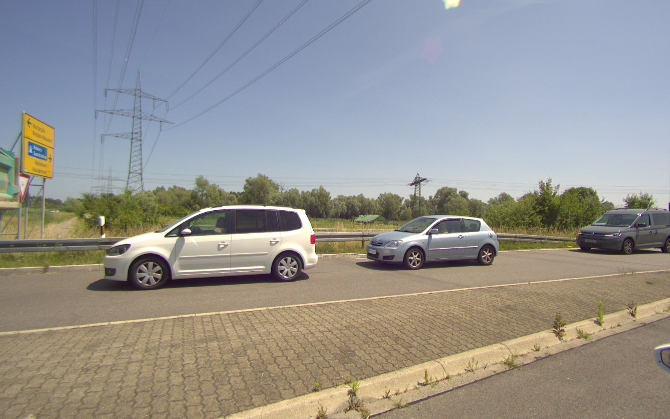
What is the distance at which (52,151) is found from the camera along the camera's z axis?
10.9 metres

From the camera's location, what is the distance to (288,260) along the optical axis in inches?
295

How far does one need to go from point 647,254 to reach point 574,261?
440 cm

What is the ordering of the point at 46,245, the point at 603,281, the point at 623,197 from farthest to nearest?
the point at 623,197 > the point at 46,245 > the point at 603,281

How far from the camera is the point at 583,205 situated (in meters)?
29.7

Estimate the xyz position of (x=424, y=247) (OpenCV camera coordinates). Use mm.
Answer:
(2396, 933, 9487)

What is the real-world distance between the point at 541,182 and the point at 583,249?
16.7 metres

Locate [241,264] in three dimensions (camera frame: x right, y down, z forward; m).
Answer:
(-1.99, 1.04, 7.13)

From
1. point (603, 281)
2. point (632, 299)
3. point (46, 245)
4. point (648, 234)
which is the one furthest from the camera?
point (648, 234)

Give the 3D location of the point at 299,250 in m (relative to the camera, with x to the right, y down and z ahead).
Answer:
(-0.84, 0.82, 7.58)

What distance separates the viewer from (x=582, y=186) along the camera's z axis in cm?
5551

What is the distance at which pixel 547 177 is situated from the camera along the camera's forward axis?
93.9 feet

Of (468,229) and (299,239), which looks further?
(468,229)

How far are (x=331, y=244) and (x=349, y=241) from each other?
78cm

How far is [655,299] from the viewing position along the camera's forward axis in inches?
230

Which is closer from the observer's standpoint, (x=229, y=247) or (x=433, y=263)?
(x=229, y=247)

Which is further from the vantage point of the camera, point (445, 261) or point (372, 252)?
point (445, 261)

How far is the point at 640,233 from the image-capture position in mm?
14266

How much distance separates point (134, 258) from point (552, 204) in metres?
30.3

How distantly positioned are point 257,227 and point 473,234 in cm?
619

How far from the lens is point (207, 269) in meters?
6.87

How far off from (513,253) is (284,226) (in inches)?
344

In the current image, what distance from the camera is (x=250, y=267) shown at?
720cm
